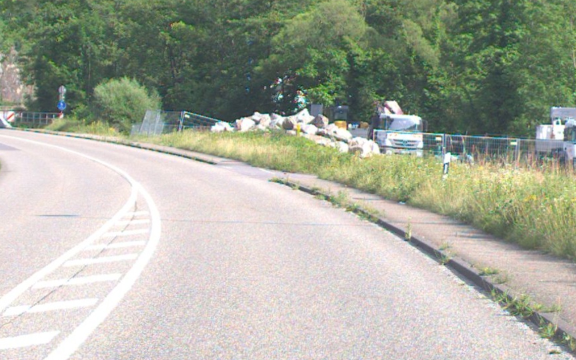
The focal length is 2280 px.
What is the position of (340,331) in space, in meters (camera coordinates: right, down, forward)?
(0.41, 1.19, 18.08)

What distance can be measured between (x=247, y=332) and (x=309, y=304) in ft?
9.33

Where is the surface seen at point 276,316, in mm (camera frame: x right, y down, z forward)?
(-102, 1159, 19601)

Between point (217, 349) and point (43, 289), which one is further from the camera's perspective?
point (43, 289)

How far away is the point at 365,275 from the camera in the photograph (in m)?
25.2

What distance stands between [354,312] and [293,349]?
11.6 feet

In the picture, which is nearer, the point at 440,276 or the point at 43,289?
the point at 43,289

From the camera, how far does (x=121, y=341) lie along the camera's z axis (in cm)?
1722

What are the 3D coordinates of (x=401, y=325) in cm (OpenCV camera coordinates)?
(94, 119, 1887)

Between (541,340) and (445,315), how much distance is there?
7.55 ft

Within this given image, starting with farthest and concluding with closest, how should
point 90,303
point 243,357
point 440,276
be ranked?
point 440,276 > point 90,303 > point 243,357

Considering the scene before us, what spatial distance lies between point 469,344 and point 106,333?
2856mm

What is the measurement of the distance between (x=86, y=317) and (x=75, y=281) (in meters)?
4.91

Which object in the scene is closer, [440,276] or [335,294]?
[335,294]

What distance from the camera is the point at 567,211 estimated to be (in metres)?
30.1

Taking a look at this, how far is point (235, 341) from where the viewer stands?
17113 mm

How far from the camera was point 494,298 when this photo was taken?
21.6 metres

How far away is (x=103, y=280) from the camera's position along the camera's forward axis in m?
24.5

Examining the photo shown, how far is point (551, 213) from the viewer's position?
3076 cm

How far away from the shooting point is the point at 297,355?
1616 centimetres

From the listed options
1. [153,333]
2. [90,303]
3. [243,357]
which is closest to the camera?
[243,357]

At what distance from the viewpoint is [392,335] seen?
1779 cm

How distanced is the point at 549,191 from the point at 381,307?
12.8m
